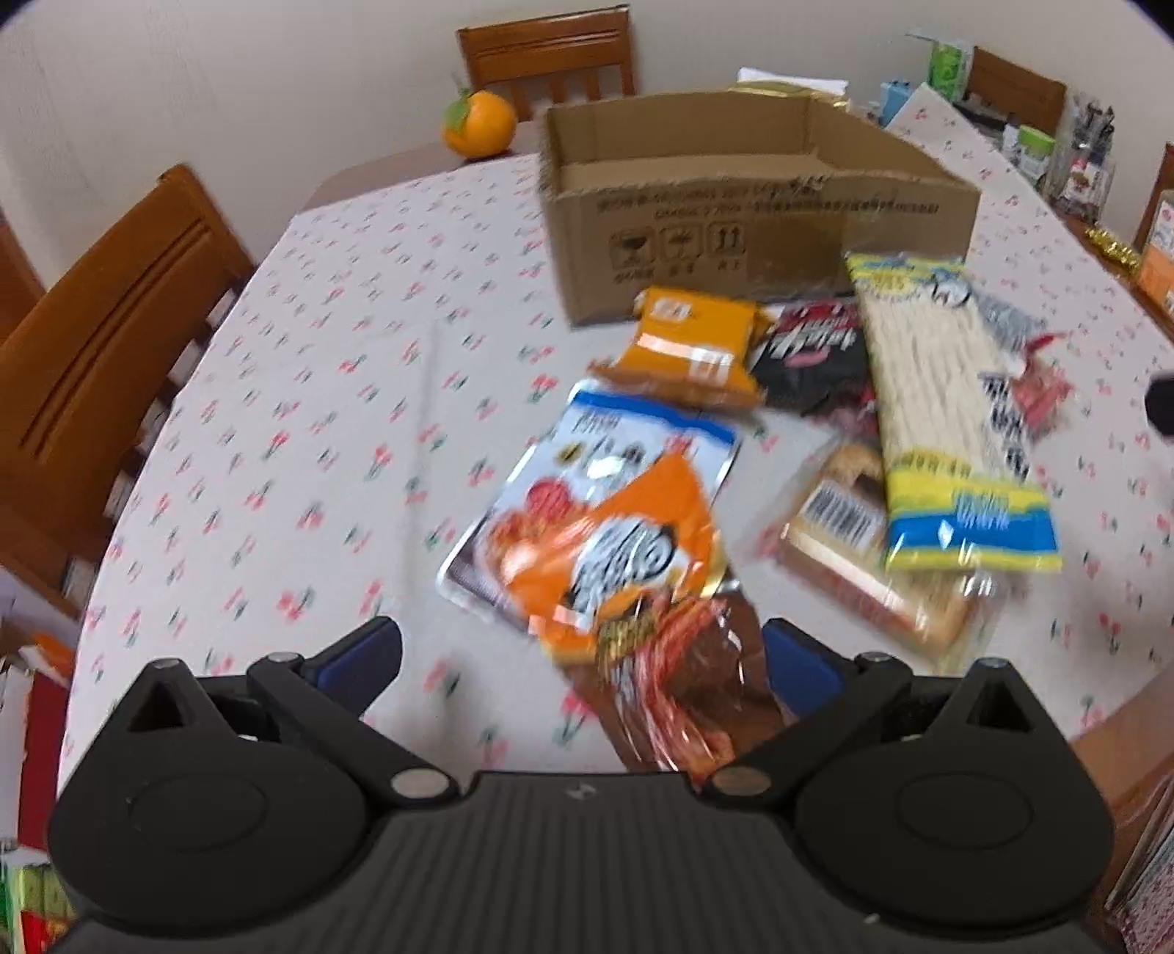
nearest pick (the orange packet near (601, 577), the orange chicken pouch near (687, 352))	The orange packet.
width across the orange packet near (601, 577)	7.0 cm.
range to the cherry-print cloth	29.6 cm.
